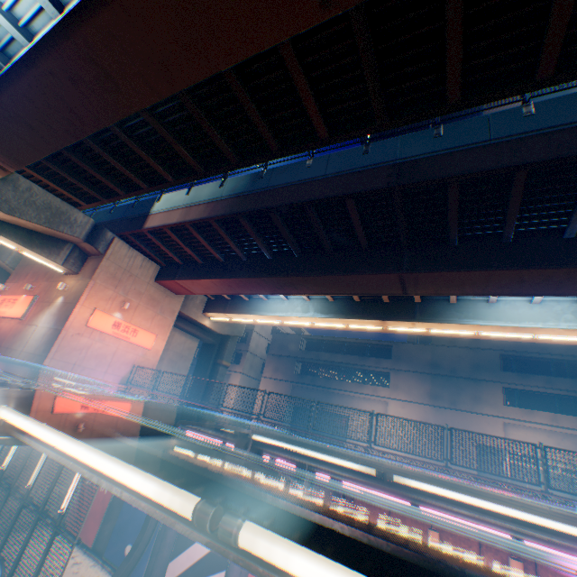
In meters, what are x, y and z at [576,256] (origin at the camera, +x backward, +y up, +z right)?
(-9.66, 1.07, 9.65)

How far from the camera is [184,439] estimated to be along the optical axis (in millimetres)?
3855

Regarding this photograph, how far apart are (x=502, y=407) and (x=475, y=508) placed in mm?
28373

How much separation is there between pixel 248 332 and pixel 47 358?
27.6 metres

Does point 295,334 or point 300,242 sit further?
point 295,334

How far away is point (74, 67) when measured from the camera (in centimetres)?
711

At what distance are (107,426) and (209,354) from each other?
26994 mm

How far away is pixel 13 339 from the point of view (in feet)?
56.8

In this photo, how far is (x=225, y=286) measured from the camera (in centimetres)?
1783

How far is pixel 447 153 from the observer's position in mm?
9688

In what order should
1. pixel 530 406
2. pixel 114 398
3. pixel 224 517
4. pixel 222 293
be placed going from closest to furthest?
pixel 224 517 → pixel 114 398 → pixel 222 293 → pixel 530 406

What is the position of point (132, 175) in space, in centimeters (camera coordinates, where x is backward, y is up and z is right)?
(-1256, 493, -677)

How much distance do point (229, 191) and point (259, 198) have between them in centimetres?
225

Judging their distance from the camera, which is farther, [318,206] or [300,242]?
[300,242]

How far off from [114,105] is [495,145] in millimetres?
11256

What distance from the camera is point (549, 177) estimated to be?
8.73 m

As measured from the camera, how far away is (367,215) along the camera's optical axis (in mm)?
12016

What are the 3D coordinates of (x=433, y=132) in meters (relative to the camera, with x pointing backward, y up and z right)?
(-10.36, 5.58, 5.20)

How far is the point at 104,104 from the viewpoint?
788 cm

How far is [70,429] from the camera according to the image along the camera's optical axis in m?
2.10

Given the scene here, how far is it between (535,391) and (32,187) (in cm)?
3886

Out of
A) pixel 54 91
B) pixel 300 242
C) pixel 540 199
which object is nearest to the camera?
pixel 54 91

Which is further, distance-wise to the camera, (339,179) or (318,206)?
(318,206)
